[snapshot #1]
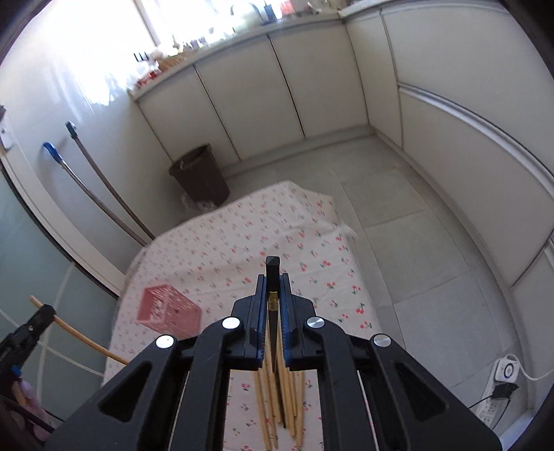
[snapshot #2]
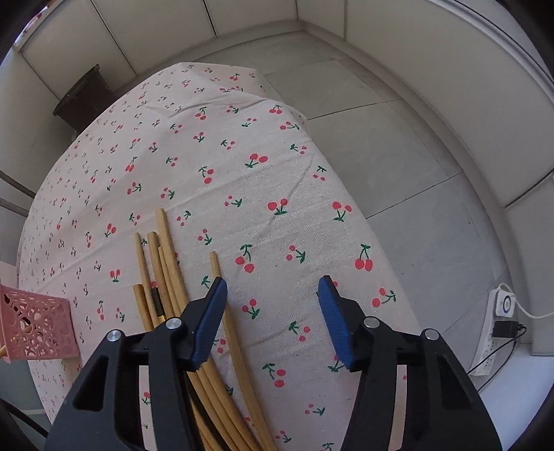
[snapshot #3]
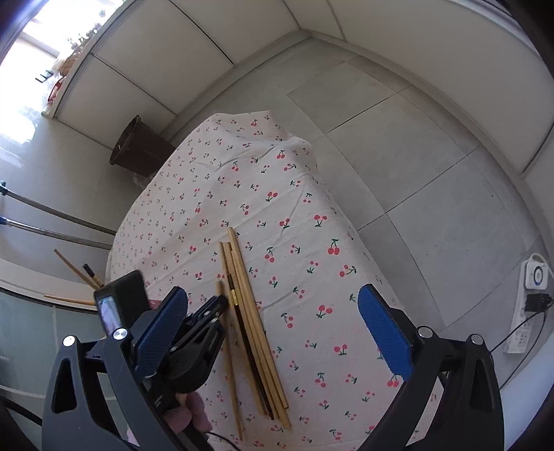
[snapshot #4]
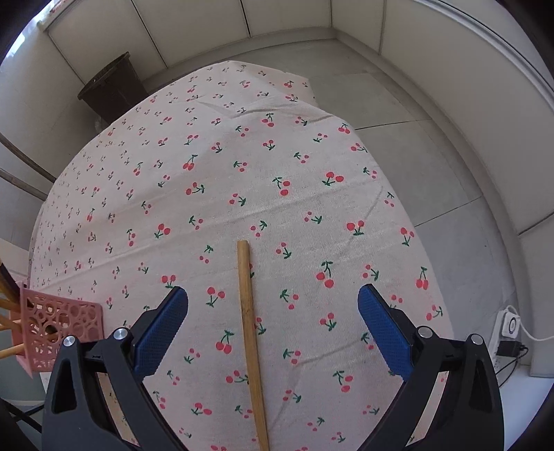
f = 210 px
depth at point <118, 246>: 0.176 m.
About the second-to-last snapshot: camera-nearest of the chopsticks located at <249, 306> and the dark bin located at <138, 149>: The chopsticks.
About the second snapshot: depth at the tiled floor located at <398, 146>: 0.449 m.
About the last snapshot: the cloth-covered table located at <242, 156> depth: 0.183 m.
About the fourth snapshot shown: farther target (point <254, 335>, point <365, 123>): Point <365, 123>.
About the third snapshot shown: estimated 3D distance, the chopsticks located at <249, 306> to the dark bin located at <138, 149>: 0.891 m.
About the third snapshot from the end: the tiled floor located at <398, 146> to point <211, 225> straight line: 0.517 m.
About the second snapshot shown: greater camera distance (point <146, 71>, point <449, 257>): Point <146, 71>.
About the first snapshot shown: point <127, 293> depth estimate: 0.508 m.
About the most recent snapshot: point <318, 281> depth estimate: 0.141 m.
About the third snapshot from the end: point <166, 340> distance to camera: 0.065 m.
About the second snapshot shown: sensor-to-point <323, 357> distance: 0.110 m.
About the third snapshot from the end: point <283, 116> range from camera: 0.178 m.
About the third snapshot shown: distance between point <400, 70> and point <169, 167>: 0.750 m.
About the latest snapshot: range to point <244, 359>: 0.129 m.
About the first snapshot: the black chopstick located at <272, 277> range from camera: 0.120 m.
